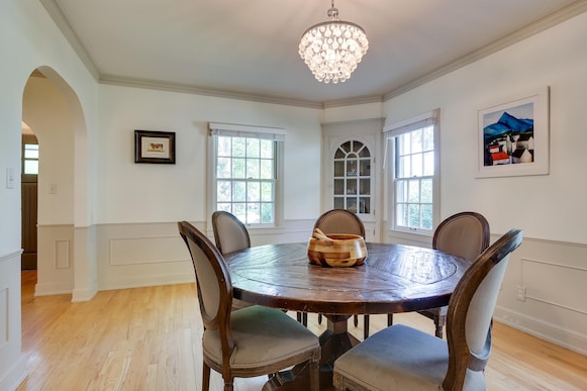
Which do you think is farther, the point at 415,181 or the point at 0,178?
the point at 415,181

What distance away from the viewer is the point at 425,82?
3.69 meters

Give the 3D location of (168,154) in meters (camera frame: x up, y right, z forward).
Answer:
(0.52, -1.59, 3.91)

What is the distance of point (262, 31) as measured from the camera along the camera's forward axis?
2.68 metres

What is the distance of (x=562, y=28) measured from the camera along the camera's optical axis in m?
2.43

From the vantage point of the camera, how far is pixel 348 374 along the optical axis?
1.24m

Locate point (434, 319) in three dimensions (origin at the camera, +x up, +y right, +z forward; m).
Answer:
(-0.77, 0.88, 1.95)

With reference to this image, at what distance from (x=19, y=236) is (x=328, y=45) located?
229 centimetres

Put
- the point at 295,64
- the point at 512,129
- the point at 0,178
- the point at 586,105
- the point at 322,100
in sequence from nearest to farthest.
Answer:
1. the point at 0,178
2. the point at 586,105
3. the point at 512,129
4. the point at 295,64
5. the point at 322,100

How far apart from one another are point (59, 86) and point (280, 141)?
2599 mm

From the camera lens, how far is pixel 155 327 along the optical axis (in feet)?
8.72

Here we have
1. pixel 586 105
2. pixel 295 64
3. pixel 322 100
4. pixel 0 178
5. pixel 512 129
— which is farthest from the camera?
pixel 322 100

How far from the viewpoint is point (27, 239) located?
468 centimetres

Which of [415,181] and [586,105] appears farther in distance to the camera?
[415,181]

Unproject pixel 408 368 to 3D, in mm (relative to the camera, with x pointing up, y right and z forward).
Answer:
(-653, 434, 1177)

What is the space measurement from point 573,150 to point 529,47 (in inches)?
37.0

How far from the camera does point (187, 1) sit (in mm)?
2265

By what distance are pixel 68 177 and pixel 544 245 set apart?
15.7ft

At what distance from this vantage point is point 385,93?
14.1 feet

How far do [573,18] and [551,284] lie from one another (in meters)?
2.03

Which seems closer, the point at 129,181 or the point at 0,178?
the point at 0,178

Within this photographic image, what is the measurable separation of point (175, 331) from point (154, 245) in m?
1.58

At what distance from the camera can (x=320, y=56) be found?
1.99 metres
